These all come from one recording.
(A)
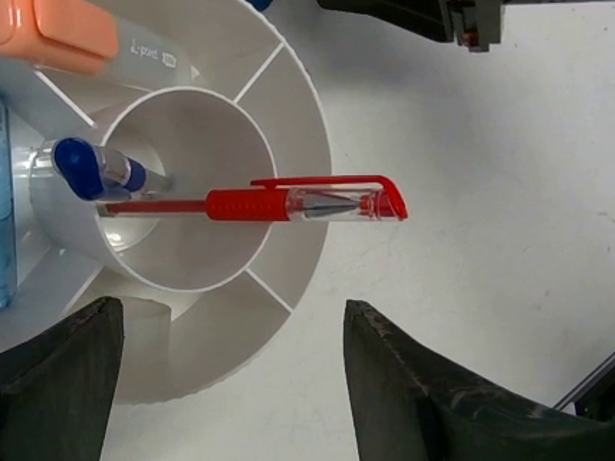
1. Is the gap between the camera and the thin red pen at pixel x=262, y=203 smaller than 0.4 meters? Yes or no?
yes
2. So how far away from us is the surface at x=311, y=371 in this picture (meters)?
about 0.355 meters
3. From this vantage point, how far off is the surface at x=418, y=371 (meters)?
about 0.095 meters
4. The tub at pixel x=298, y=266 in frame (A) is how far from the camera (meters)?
about 0.231 meters
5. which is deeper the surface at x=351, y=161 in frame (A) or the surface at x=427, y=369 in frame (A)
the surface at x=351, y=161 in frame (A)
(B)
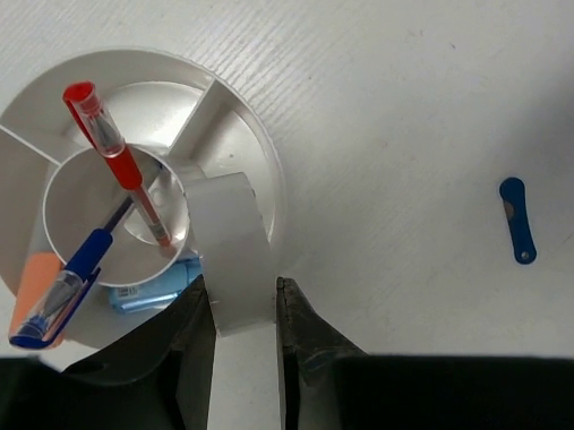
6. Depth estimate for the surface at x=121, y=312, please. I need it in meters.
about 0.254 meters
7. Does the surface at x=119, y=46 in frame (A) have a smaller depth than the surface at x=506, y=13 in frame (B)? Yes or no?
yes
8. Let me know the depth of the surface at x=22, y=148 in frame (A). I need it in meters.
about 0.224 meters
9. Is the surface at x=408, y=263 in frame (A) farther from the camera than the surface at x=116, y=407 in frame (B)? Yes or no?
yes
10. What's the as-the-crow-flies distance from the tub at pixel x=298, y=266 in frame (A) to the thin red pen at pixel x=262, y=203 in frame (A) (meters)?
about 0.065 meters
